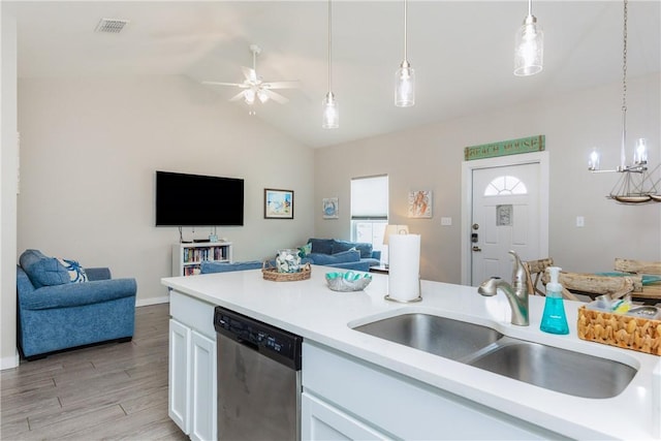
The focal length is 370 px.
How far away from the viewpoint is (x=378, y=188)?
6.42 meters

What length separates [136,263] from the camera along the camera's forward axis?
5.32 m

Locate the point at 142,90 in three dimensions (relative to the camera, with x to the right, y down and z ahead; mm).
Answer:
(-2740, -1892, 5352)

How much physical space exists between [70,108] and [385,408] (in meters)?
5.54

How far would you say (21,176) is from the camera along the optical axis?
4.41m

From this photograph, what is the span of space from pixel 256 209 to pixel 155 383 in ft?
13.4

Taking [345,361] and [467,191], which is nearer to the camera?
[345,361]

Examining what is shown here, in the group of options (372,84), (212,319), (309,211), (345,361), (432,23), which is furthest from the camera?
(309,211)

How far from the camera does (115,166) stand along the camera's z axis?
16.8 feet

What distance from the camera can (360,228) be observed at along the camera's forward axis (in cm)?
678

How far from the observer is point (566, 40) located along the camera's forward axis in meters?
3.48

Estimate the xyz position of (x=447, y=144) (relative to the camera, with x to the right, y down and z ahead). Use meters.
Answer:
(1.70, -1.11, 5.33)

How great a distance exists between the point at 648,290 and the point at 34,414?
425cm

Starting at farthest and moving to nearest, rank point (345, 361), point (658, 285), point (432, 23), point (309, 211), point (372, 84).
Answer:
point (309, 211) → point (372, 84) → point (432, 23) → point (658, 285) → point (345, 361)

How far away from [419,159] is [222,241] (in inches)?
134

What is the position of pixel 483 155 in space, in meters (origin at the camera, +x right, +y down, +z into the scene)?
(2.05, -0.87, 4.93)

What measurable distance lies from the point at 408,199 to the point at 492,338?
4.66 meters

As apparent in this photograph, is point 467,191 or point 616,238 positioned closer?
point 616,238

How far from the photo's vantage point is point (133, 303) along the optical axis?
3762 mm

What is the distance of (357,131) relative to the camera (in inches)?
247

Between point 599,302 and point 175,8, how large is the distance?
4.13 metres

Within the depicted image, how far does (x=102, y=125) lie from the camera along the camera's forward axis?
5.03 metres

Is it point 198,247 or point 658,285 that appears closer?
point 658,285
